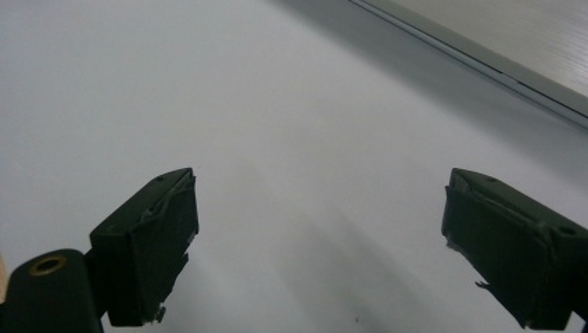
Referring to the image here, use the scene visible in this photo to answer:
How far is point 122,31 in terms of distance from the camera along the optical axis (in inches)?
9.06

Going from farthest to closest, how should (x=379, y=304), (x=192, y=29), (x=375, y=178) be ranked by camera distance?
(x=192, y=29)
(x=375, y=178)
(x=379, y=304)

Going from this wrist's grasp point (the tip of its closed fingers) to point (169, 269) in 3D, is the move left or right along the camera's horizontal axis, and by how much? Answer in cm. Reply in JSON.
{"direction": "left", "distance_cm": 4.1}

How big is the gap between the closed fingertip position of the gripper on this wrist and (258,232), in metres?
0.047

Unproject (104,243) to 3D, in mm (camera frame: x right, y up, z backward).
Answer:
(-39, -16, -61)

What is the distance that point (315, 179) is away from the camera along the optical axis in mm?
157

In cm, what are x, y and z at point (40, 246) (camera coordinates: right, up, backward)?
(-12.1, -3.8, -14.3)

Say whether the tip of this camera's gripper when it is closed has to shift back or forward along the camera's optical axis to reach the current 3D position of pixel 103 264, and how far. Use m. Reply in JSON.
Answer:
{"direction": "back", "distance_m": 0.050}

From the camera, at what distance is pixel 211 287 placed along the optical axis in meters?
0.131

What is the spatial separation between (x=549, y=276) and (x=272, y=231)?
0.103 meters

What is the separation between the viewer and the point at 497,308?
12.2cm

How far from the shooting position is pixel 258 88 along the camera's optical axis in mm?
194

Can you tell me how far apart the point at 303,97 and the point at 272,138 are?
3.6 centimetres

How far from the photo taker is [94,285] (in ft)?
0.210

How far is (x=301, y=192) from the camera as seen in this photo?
154mm

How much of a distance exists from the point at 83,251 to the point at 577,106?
0.878ft

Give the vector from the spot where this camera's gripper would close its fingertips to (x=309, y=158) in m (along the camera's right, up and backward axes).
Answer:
(0.000, 0.011, -0.052)

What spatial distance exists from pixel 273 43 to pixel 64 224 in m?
0.169

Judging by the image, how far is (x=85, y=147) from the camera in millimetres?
173

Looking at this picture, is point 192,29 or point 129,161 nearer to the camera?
point 129,161

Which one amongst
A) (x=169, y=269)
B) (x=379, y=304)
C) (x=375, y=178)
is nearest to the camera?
(x=169, y=269)

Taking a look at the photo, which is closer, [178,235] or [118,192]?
[178,235]

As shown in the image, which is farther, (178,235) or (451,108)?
(451,108)

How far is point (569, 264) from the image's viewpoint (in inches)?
2.42

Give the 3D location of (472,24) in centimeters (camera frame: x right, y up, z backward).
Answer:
(11.8, 9.4, -19.8)

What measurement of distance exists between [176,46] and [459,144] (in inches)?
7.85
